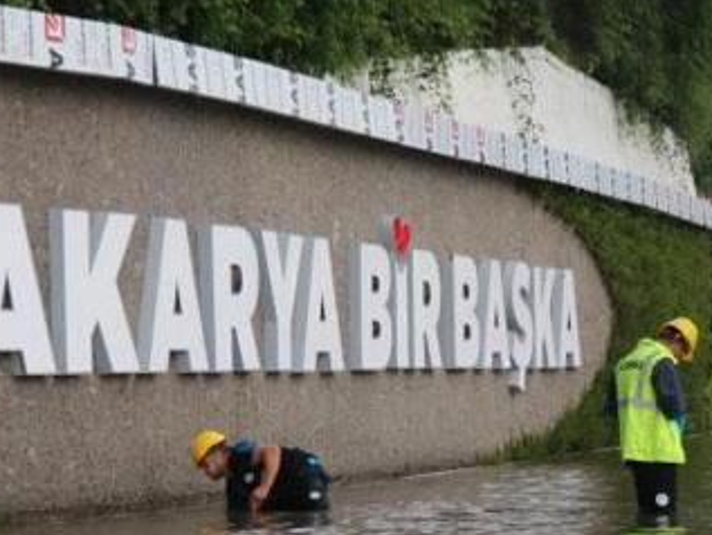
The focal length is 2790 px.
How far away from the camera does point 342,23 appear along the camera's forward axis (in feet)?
98.0

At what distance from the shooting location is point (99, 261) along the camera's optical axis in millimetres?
22517

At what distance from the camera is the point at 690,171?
49.8m

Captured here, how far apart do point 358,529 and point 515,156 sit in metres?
14.6

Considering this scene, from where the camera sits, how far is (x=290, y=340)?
26.6 meters

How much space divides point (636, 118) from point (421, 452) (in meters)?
16.0

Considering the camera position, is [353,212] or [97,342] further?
[353,212]

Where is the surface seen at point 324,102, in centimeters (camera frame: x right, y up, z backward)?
(-31, 161, -2737)

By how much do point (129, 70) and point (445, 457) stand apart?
32.0ft

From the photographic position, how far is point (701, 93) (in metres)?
45.8

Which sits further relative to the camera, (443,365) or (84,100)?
(443,365)

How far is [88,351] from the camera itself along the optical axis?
22306mm

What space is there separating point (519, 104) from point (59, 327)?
17444 mm

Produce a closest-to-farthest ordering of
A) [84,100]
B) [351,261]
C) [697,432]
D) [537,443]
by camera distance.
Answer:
[84,100] → [351,261] → [537,443] → [697,432]

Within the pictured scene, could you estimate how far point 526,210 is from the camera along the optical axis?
115 ft

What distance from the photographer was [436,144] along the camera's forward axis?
3103 centimetres

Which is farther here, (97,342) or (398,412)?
(398,412)

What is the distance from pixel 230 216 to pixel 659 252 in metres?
16.7

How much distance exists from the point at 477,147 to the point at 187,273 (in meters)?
9.08

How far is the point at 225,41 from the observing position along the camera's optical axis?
2731 centimetres

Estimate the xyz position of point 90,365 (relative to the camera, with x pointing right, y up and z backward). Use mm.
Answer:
(-2131, -785, -22397)

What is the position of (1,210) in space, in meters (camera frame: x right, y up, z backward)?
(-2.70, 0.44, -21.17)

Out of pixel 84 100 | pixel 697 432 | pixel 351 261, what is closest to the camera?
pixel 84 100
